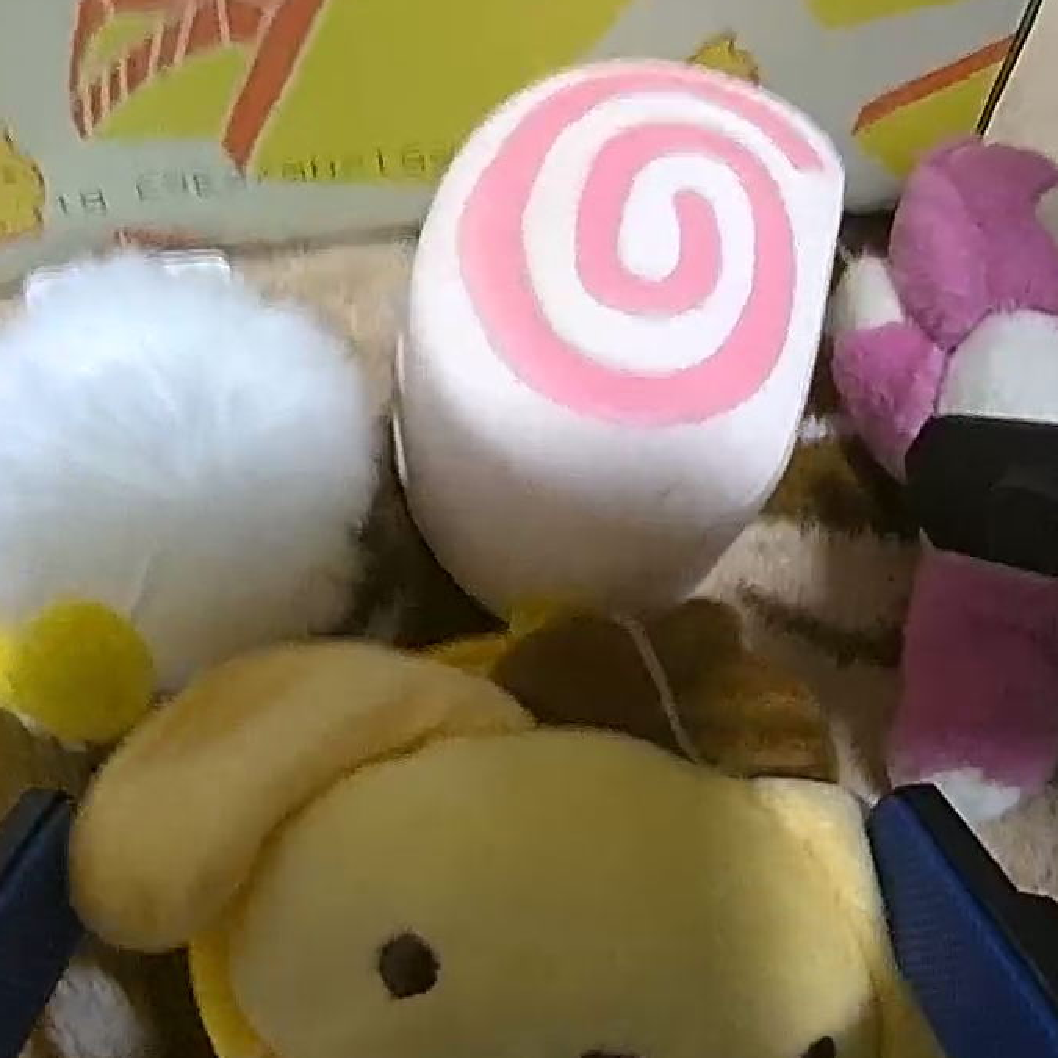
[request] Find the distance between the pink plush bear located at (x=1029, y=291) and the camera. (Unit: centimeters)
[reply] About 13.4 cm.
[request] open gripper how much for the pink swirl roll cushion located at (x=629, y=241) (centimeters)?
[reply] Around 5.0 cm across.
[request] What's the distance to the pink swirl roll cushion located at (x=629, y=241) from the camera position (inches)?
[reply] Roughly 4.7 in.
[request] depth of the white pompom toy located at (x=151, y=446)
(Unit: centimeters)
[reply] Somewhere near 10.7 cm.
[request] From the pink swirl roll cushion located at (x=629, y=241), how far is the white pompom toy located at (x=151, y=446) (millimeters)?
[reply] I'd say 64 mm.
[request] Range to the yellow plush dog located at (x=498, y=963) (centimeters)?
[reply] That's 9.1 cm.
